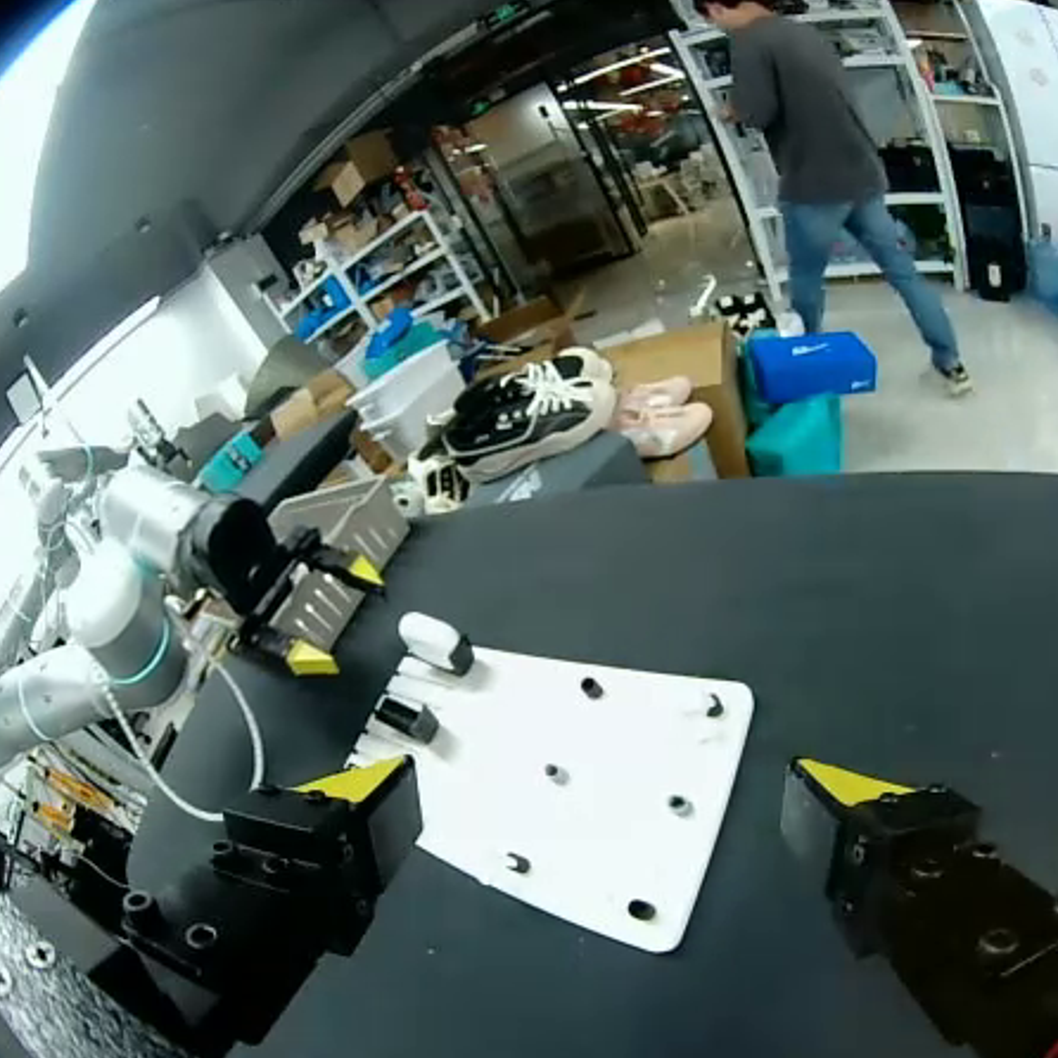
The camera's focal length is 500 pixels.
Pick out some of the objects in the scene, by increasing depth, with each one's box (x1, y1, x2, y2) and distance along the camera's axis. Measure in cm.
- white pegboard: [353, 648, 754, 954]; 26.9 cm
- gray plastic crate: [268, 479, 408, 652]; 53.3 cm
- black sneaker: [444, 363, 617, 482]; 77.7 cm
- black sneaker: [453, 346, 614, 418]; 82.1 cm
- pink sneaker: [619, 403, 714, 460]; 88.8 cm
- pink sneaker: [619, 377, 693, 413]; 98.1 cm
- cardboard box: [605, 323, 750, 482]; 112.5 cm
- blue box: [750, 332, 878, 406]; 113.9 cm
- cardboard box: [270, 370, 356, 439]; 204.4 cm
- cardboard box: [477, 294, 581, 375]; 257.4 cm

